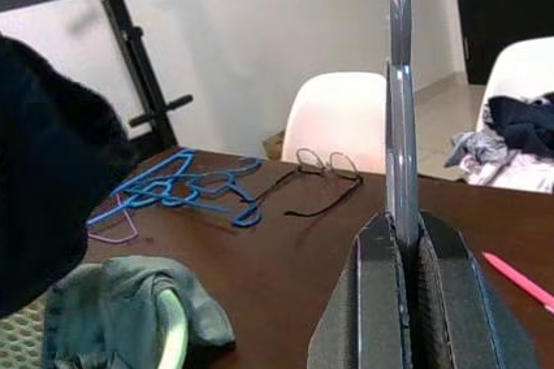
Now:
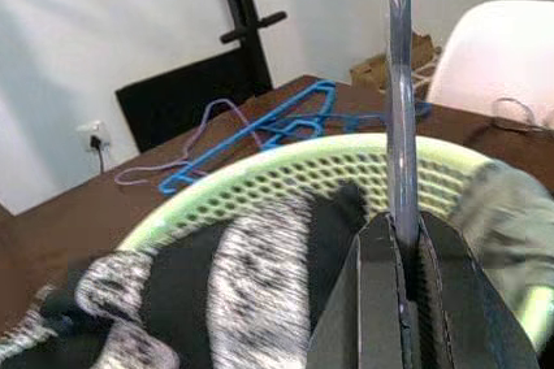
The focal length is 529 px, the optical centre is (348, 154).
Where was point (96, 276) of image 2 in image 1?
out of view
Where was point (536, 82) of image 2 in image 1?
[353, 135]
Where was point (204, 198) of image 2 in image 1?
hidden
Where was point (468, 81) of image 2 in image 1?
[307, 139]
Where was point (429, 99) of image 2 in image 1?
[281, 157]
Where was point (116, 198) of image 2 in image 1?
out of view
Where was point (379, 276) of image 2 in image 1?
on the gripper
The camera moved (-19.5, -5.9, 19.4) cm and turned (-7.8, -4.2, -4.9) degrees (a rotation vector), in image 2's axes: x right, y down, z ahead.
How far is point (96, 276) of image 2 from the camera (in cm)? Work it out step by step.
Match in image 1: out of view, so can't triangulate
Depth ≈ 26.5 cm
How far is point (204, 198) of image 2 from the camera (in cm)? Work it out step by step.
Match in image 1: hidden, so can't triangulate
Depth ≈ 43.7 cm
